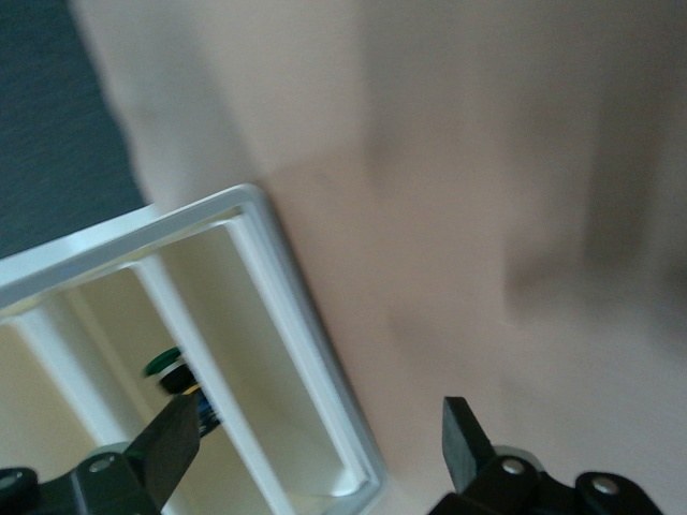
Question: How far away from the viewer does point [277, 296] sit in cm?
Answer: Seen from the camera, point [277, 296] lies at a depth of 30.8 cm.

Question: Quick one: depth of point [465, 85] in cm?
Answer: The camera depth at point [465, 85] is 13.6 cm.

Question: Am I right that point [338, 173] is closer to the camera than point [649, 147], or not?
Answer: no

